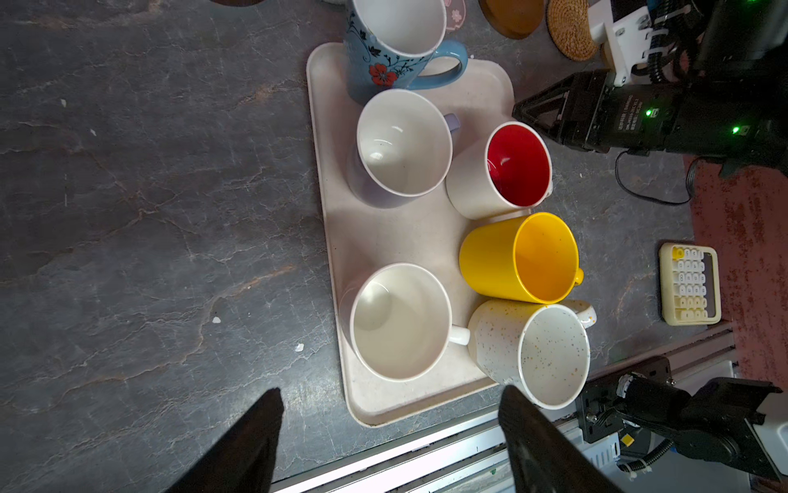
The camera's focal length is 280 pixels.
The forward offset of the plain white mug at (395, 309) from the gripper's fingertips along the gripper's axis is 172mm.
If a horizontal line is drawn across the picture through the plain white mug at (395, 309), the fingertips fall below it.
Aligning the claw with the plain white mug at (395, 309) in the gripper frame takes 5mm to the right and 103mm down.
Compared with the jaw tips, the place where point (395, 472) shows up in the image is lower.
